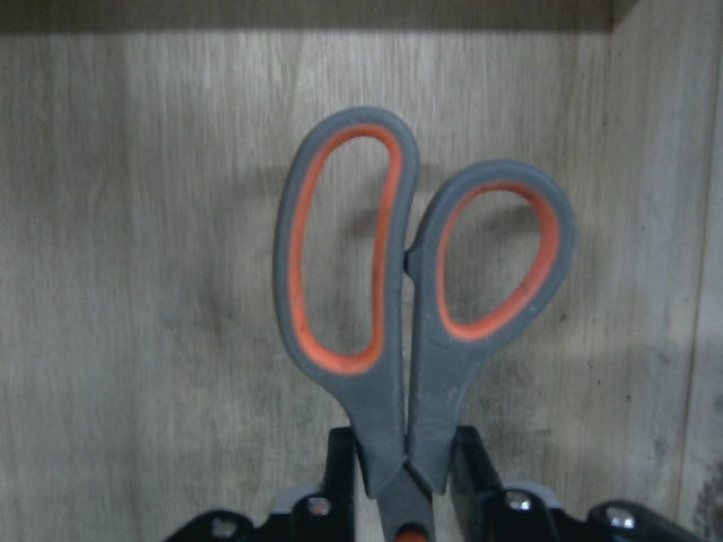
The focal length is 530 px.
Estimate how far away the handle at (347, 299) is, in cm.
14.5
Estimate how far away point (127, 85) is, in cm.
15.9
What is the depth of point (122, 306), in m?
0.17
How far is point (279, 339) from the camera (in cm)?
17.4
